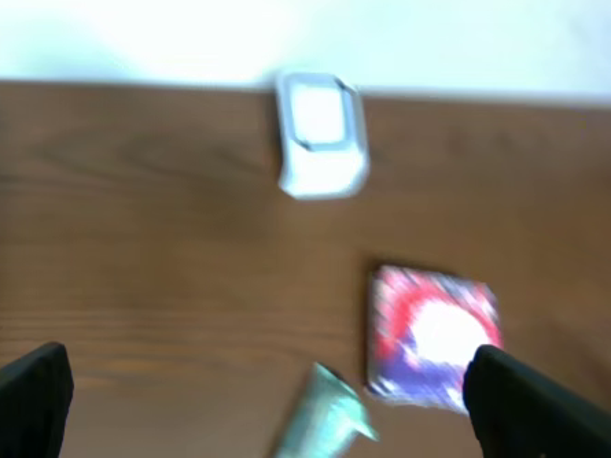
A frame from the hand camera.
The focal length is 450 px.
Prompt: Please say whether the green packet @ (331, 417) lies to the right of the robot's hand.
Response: Yep

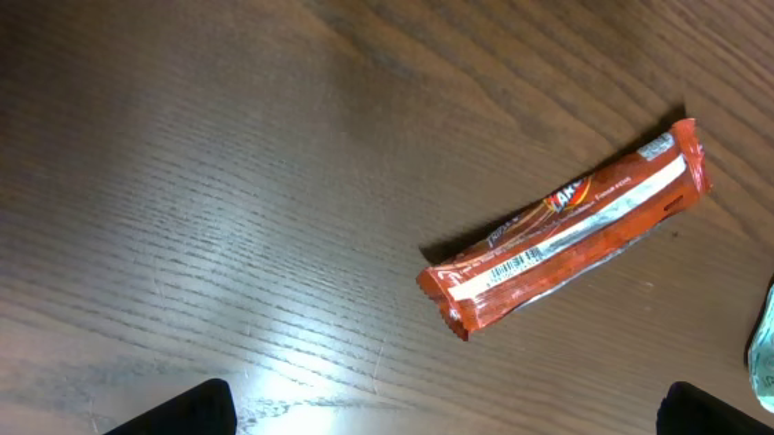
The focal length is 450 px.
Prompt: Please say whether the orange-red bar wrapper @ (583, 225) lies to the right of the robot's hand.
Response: Yep

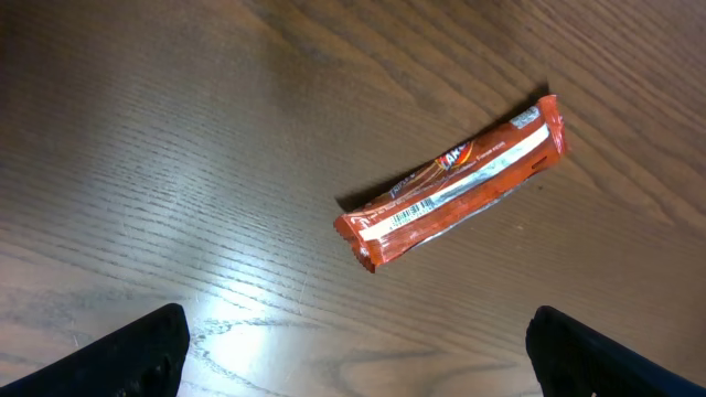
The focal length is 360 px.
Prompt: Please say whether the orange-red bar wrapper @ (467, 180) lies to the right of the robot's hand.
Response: Yep

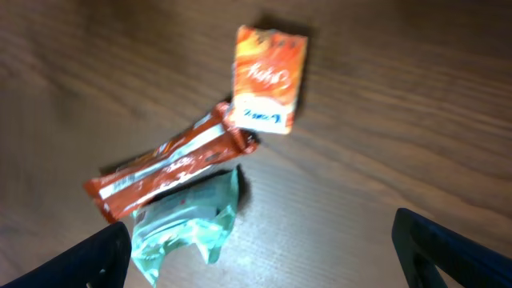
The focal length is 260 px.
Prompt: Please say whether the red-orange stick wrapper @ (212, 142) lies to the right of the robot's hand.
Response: Nope

